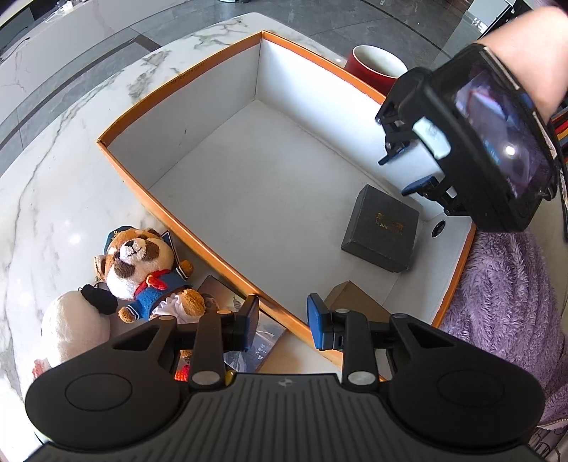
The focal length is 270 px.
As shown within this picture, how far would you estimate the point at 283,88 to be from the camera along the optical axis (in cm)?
27.5

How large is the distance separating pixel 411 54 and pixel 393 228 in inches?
59.89

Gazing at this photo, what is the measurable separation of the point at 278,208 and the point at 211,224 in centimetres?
7.1

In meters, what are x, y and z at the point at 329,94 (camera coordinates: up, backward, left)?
(0.149, -0.246, -0.046)

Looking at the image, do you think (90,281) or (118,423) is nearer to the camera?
(118,423)

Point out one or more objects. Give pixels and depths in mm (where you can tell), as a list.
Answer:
- marble bench (53,149)
- red mug (376,68)
- white plush (75,327): 158 mm
- flat printed packet (256,331)
- blue sailor outfit (155,293): 175 mm
- orange-rimmed carton (185,227)

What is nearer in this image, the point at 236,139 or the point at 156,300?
the point at 156,300

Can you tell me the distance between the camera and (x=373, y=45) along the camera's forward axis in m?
1.099

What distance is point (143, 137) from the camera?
0.198 meters

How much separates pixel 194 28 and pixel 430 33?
1706 millimetres

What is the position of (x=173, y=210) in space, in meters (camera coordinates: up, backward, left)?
(0.028, -0.257, 0.116)

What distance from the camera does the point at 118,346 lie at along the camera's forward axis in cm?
6.8

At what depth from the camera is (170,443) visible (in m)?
0.037

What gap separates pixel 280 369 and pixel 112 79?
18.93 inches

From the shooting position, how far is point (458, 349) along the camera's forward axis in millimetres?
63

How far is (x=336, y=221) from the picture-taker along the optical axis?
0.923ft

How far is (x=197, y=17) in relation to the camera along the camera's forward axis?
97.5 centimetres

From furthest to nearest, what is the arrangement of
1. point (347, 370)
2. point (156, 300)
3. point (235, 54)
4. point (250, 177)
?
point (250, 177) > point (235, 54) > point (156, 300) > point (347, 370)
